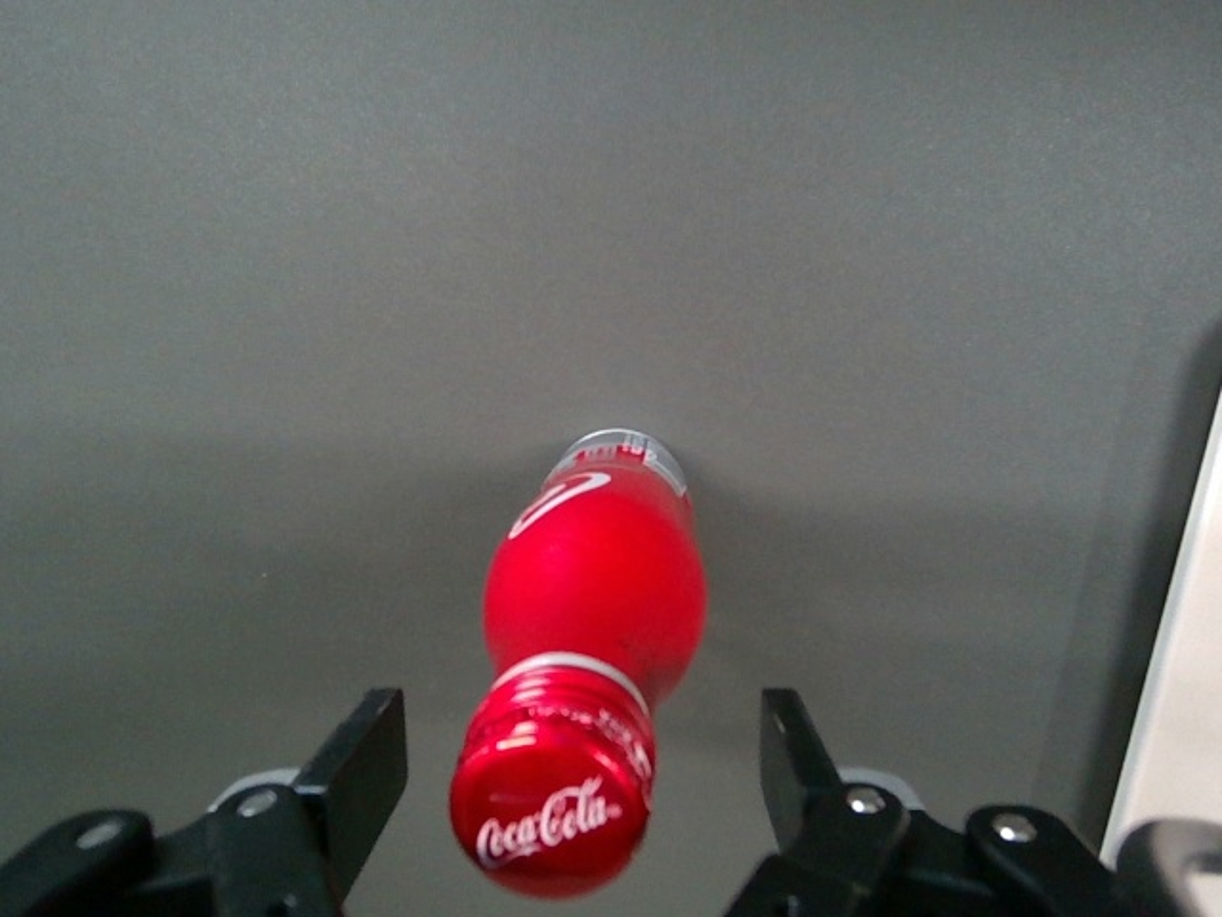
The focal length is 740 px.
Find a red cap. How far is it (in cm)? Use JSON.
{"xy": [554, 778], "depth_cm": 9.5}
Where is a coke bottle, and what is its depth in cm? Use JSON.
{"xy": [596, 577], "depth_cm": 14.0}
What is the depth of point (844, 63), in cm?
25.0
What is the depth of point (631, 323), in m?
0.267
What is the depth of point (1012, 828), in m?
0.093
